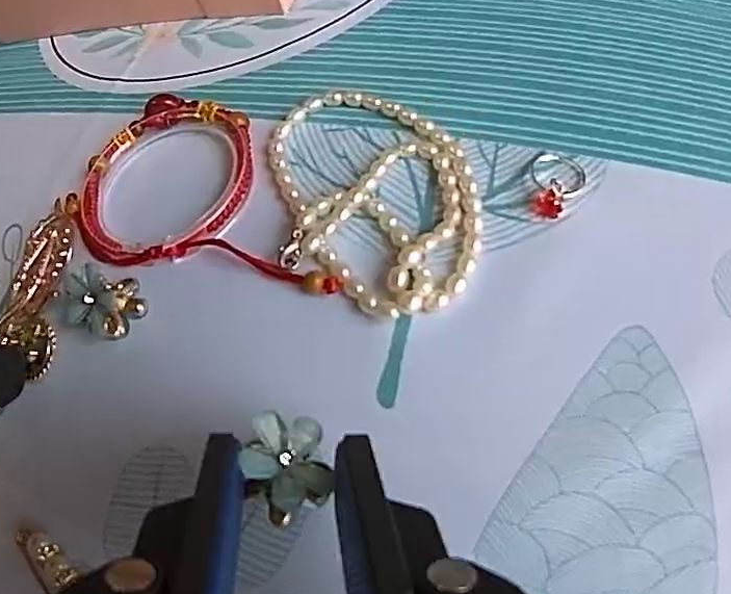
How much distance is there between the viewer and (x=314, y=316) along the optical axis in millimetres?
167

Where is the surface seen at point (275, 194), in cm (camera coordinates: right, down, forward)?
(-2.7, -3.1, 18.9)

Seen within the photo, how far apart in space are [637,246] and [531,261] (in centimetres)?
3.0

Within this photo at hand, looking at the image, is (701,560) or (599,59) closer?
(701,560)

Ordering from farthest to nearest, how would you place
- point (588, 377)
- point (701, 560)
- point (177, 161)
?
point (177, 161), point (588, 377), point (701, 560)

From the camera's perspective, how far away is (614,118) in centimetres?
18.2

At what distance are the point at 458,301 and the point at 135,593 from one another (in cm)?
11.1

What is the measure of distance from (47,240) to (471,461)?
0.15 m

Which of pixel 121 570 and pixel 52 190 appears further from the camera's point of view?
pixel 52 190

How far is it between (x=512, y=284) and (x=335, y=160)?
6.7 centimetres

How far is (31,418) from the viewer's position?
166 mm

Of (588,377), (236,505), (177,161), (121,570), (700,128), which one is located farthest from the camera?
(177,161)

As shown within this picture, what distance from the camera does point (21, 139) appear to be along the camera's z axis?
8.98 inches

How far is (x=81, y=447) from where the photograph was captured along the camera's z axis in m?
0.16

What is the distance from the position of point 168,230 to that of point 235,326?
0.142 ft

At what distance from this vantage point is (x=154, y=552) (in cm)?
8.4

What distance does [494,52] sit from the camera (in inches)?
8.01

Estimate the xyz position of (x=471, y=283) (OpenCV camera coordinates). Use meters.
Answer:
(0.028, -0.003, 0.164)

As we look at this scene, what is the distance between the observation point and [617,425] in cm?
14.0

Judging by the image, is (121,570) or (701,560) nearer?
(121,570)

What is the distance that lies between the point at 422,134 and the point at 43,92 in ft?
0.56

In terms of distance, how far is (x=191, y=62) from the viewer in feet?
0.75

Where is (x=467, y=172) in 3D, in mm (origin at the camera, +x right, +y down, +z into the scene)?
(29, -35, 177)
